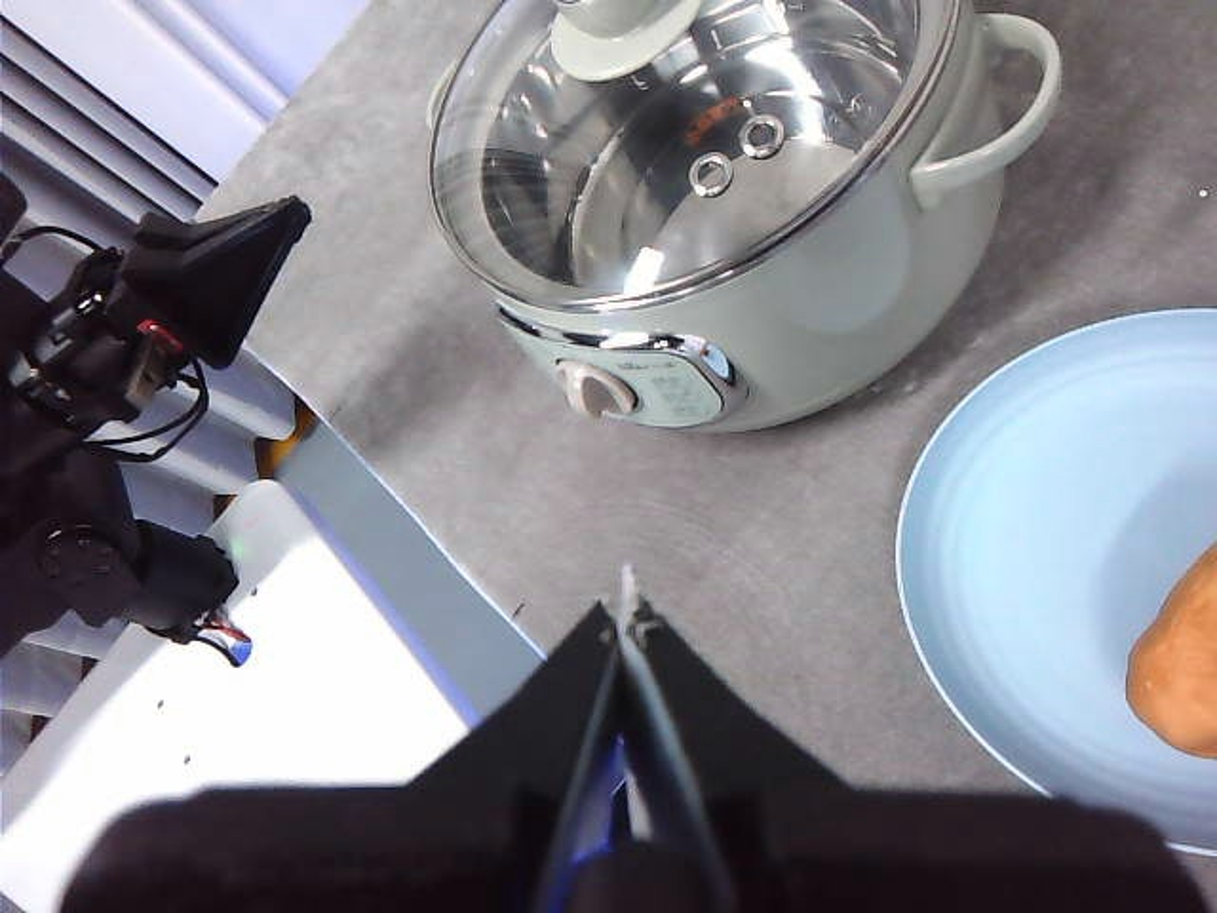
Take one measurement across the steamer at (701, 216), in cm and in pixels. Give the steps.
Actual size ≈ 24.6 cm
Opposite edges: (436, 216), (997, 216)
Apparent size = 997 - 436 = 561 px
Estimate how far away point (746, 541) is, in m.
0.408
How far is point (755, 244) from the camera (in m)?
0.307
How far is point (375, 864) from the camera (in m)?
0.052
